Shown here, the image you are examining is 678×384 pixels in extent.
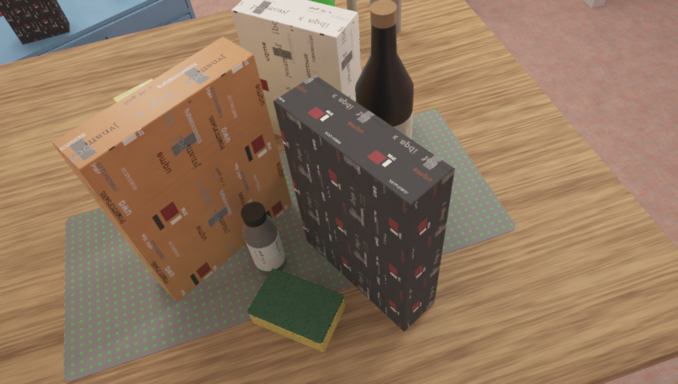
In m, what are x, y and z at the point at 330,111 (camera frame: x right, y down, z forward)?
(-0.008, -0.081, 0.512)

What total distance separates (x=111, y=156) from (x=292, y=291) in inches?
11.03

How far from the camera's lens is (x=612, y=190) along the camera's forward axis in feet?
2.485

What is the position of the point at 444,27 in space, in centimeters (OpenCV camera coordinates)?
(21.6, -33.5, 103.6)

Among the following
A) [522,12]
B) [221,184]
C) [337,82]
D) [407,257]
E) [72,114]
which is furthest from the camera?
[522,12]

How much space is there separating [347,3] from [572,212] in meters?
0.620

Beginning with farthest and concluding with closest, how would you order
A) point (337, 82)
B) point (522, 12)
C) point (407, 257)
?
point (522, 12) → point (337, 82) → point (407, 257)

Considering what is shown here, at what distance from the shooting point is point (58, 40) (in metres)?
1.751

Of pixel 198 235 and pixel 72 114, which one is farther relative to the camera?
pixel 72 114

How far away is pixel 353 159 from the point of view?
0.470 meters

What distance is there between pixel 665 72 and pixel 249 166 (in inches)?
84.55

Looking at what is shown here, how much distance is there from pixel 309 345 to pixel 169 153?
0.290m

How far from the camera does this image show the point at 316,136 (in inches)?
19.65

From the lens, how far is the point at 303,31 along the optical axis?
2.195ft

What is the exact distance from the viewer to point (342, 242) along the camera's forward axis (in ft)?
2.047

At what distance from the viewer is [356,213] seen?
21.12 inches

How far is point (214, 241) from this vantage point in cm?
68.9

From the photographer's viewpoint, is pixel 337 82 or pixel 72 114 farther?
pixel 72 114

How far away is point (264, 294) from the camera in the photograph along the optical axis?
658 millimetres

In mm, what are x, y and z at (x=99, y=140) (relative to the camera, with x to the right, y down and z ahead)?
(-235, -51, 500)

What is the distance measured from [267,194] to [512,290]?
35.8 cm

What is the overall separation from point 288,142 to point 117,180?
181 millimetres

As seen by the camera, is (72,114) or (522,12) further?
(522,12)
